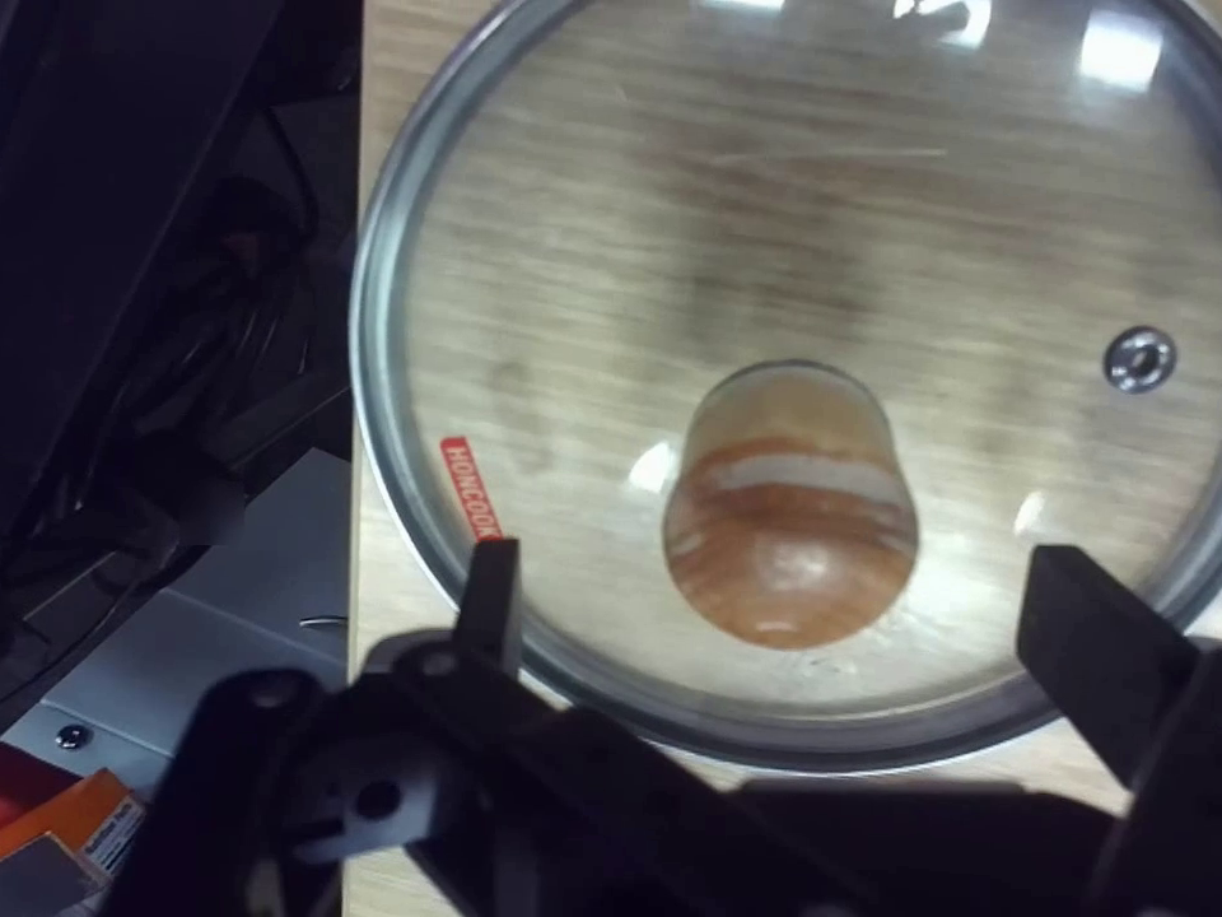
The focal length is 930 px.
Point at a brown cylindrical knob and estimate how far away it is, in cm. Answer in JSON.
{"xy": [792, 533], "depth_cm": 11.9}
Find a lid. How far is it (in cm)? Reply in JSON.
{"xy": [956, 199], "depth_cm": 17.3}
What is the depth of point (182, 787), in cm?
9.2
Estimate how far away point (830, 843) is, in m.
0.084
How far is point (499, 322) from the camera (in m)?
0.198
